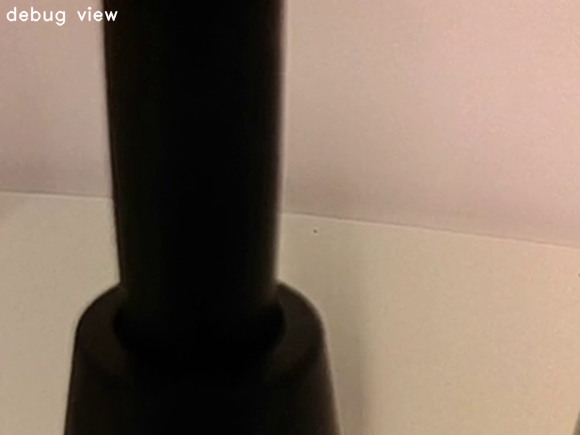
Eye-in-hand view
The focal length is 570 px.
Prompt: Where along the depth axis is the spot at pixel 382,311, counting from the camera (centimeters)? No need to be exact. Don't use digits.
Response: Thirty-two centimetres.

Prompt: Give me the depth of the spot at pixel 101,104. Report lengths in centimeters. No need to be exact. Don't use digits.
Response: Forty-three centimetres.

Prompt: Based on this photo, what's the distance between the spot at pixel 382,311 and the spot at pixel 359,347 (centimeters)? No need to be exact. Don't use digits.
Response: Four centimetres.

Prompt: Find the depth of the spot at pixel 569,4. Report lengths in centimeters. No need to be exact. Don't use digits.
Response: Thirty-eight centimetres.

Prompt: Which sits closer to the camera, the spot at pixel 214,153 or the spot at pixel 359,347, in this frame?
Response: The spot at pixel 214,153.

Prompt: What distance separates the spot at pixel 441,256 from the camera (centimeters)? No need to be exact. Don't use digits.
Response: Thirty-nine centimetres.

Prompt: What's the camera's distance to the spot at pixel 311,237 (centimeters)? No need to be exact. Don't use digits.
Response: Thirty-nine centimetres.

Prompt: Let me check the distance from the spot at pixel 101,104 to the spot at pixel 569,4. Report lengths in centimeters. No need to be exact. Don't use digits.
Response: Thirty-seven centimetres.

